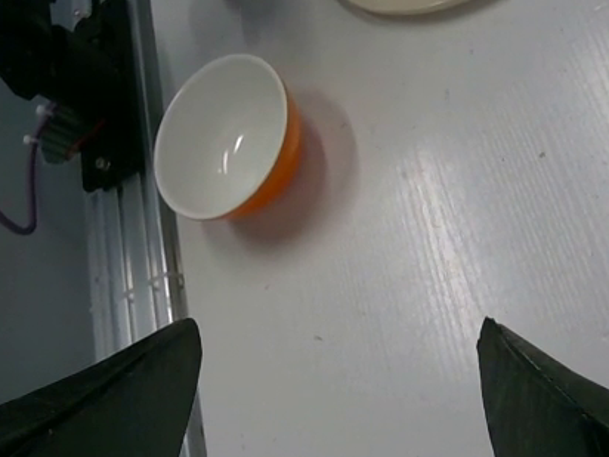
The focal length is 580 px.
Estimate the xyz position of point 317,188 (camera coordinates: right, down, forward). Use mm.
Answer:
(9, -28, 412)

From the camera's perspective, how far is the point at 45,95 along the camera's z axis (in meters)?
0.516

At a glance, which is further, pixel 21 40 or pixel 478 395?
pixel 21 40

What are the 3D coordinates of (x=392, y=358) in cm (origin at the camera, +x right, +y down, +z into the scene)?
(5.3, 7.9, 34.7)

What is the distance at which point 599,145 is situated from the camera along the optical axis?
12.14 inches

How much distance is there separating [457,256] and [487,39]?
14.1cm

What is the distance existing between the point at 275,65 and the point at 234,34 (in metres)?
0.063

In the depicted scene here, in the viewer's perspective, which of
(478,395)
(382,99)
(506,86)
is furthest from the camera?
(382,99)

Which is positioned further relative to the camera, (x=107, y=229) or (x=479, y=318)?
(x=107, y=229)

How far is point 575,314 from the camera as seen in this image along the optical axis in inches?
11.54

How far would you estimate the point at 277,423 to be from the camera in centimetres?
38.3

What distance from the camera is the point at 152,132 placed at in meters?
0.527

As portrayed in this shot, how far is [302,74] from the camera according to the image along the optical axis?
1.469 feet

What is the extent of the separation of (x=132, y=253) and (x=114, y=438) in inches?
16.48

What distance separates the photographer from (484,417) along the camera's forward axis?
1.006 ft

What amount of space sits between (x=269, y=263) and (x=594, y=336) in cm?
22.2

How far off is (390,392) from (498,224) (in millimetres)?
119

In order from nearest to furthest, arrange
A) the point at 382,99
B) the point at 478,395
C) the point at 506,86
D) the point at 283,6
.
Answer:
the point at 478,395, the point at 506,86, the point at 382,99, the point at 283,6

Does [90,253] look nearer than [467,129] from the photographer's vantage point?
No

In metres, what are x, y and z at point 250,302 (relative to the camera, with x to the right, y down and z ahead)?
(-0.038, 0.053, 0.422)

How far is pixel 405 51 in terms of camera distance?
0.399m

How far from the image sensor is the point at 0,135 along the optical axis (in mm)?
683

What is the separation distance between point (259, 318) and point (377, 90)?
0.586ft
